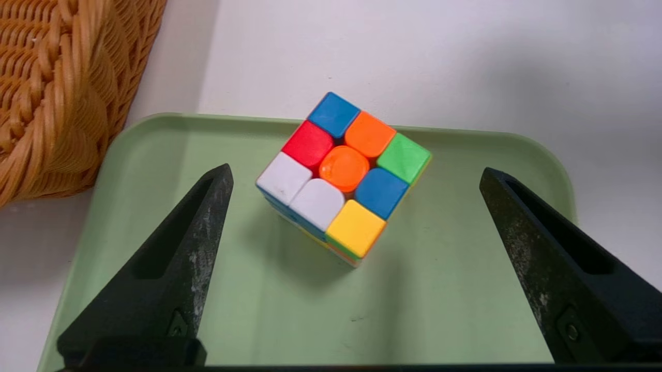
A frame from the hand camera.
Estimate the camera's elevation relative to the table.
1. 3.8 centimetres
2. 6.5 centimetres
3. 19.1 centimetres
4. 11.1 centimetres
3
